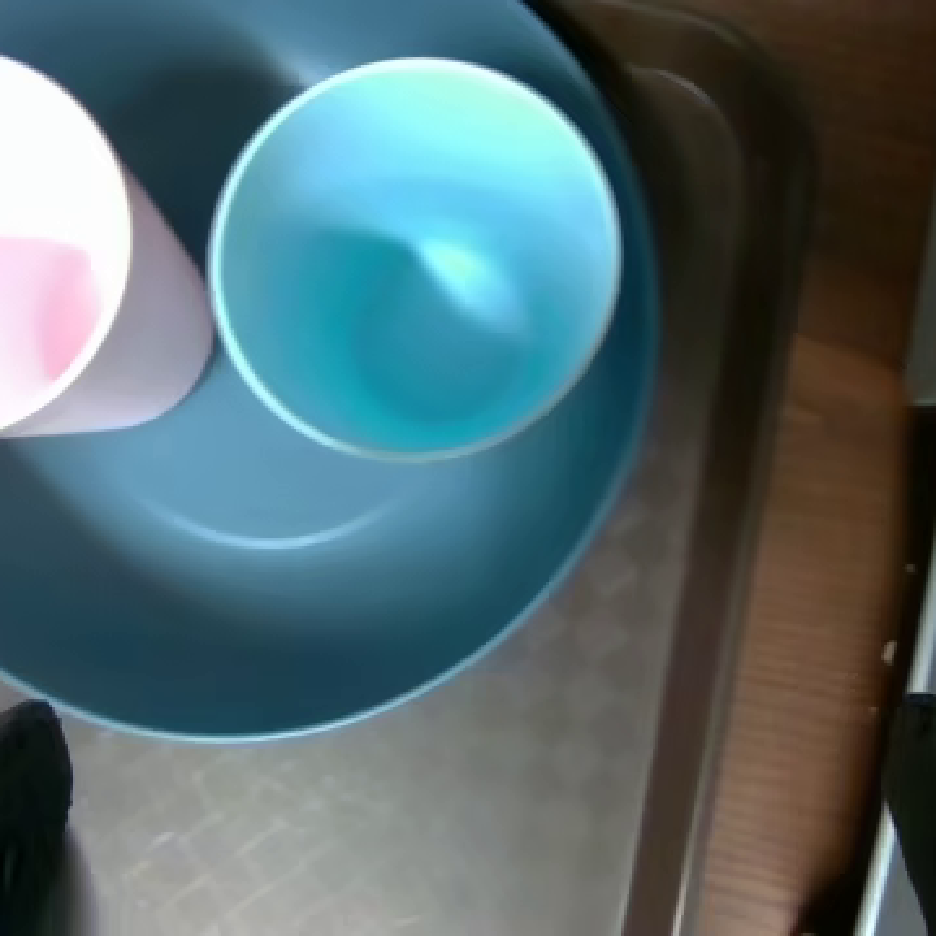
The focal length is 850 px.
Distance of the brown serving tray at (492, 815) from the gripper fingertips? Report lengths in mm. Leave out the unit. 155
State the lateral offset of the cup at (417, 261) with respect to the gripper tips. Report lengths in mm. 12 to the left
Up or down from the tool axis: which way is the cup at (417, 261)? up
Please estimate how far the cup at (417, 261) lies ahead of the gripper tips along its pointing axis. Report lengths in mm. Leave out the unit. 167
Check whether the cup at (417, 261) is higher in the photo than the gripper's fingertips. yes
